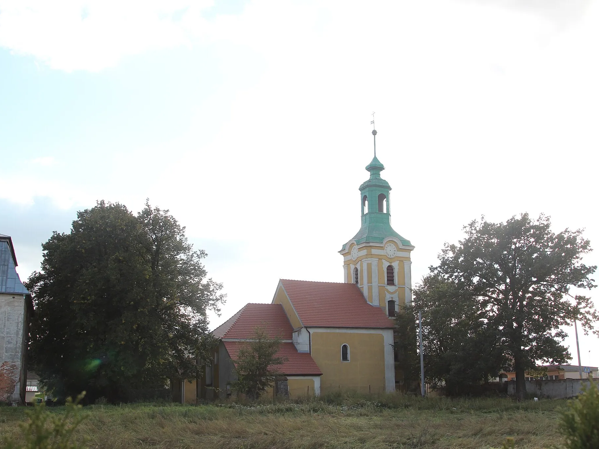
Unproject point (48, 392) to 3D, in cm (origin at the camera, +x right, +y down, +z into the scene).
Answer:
(-1574, 1057, 3797)

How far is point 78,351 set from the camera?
103ft

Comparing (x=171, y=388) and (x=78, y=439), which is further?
(x=171, y=388)

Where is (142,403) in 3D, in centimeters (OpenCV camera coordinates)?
(-763, 869, 2928)

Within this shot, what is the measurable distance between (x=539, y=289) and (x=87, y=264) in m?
24.5

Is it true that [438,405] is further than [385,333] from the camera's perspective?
No

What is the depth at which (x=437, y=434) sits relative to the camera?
17.8 meters

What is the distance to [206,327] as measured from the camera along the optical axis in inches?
1362

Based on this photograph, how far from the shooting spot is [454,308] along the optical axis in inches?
1373

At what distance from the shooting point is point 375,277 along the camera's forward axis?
44482 mm

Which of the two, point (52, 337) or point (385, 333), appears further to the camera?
point (385, 333)

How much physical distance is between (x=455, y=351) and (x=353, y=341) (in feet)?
26.3

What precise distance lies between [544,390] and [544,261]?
9.51 metres

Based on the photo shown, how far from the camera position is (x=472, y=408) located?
28.3 meters

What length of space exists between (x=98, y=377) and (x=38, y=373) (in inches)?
261

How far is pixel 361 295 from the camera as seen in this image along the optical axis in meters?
44.7

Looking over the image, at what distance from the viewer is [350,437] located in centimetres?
1749

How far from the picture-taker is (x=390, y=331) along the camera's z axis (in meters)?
42.3

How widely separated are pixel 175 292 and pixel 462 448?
19.8 meters

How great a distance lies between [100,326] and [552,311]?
79.7ft

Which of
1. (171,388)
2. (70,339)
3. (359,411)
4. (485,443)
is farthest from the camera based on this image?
(171,388)

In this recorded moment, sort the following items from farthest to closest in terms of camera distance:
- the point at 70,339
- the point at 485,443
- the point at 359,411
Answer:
the point at 70,339 > the point at 359,411 > the point at 485,443

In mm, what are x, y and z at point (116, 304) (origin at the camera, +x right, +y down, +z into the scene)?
(-9289, 4062, 30597)
